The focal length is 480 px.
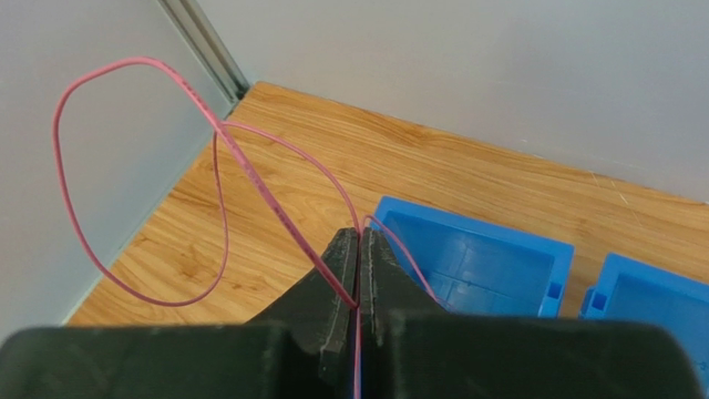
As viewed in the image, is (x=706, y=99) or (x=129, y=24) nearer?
(x=706, y=99)

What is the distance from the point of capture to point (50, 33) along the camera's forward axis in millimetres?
504

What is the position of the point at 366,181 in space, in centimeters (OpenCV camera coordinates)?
(1.4, -2.1, 55.1)

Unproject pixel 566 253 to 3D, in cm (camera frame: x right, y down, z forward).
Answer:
(14.8, 3.7, 33.2)

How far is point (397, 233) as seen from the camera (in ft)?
1.362

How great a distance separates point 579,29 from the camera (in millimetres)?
351

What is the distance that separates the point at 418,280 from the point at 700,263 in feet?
0.808

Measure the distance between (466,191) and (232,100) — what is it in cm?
40.6

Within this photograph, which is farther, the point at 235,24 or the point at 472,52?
the point at 235,24

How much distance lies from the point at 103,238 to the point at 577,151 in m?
0.583

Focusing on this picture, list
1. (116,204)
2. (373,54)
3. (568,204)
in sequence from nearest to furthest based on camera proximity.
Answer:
(568,204)
(373,54)
(116,204)

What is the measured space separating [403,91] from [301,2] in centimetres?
14.5

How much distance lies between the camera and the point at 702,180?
1.349ft

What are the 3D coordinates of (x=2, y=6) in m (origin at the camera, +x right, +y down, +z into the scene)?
(-0.347, -0.191, 0.463)

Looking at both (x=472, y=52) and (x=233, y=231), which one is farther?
(x=233, y=231)

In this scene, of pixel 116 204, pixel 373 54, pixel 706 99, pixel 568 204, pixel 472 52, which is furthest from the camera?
pixel 116 204

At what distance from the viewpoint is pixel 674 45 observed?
0.323 metres

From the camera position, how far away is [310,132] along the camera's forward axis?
616mm

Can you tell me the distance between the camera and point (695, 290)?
0.974 feet

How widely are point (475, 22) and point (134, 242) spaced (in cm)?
47.4

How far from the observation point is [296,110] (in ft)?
2.113

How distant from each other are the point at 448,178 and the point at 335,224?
13.4 cm

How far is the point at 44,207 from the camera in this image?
21.93 inches
